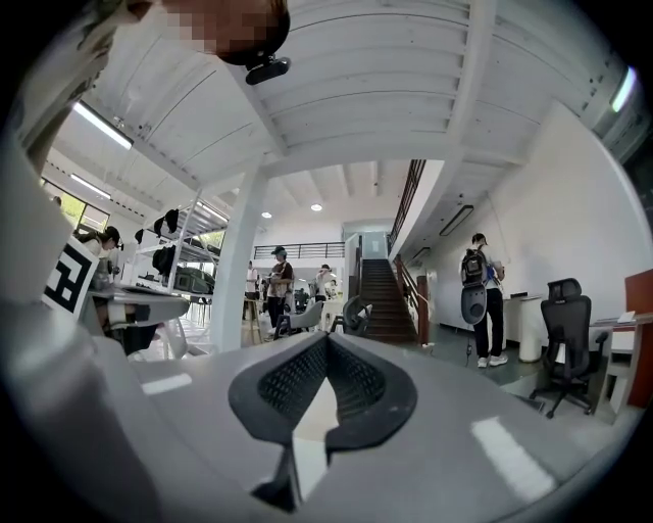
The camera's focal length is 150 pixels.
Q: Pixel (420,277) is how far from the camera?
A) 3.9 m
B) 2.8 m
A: B)
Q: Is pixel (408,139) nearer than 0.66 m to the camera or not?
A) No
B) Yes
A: A)
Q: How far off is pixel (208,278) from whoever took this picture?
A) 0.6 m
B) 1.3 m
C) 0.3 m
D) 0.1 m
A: B)
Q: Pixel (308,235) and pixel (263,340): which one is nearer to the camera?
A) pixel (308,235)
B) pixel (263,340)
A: B)
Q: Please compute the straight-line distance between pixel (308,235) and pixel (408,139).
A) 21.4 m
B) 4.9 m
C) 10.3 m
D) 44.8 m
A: B)
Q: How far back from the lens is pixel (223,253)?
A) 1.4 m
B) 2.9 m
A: A)
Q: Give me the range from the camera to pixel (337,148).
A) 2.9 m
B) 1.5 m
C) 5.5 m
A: B)
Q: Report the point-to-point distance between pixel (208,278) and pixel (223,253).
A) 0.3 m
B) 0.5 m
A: A)
